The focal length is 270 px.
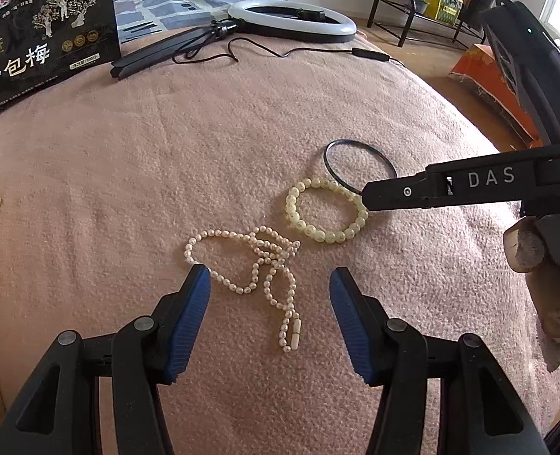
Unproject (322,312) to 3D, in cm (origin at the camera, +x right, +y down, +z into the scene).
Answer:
(2.7, 5.3, 16.2)

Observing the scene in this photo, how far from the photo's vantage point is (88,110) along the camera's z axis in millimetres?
226

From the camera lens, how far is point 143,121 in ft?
0.735

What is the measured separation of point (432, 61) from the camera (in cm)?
135.2

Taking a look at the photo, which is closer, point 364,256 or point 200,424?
point 200,424

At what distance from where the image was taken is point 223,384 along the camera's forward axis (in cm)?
13.1

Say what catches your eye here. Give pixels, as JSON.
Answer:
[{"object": "ring light", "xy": [292, 19]}, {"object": "thin blue bangle", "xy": [354, 164]}, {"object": "black snack bag", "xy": [45, 39]}, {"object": "white pearl necklace", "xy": [276, 256]}, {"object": "pale green bead bracelet", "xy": [326, 211]}]

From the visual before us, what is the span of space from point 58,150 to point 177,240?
0.561ft

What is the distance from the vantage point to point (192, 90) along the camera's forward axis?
10.18 inches

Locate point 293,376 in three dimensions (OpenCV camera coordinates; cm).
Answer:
(0.8, 8.6, 13.9)

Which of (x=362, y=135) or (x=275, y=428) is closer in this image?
(x=275, y=428)

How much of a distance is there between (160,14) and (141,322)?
67.6 cm

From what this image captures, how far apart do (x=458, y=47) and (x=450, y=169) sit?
2993mm

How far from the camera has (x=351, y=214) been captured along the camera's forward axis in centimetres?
20.1

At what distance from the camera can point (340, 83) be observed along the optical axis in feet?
1.003

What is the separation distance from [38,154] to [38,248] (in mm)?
115

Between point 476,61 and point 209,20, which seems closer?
point 209,20

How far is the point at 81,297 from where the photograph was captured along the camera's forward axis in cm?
13.8
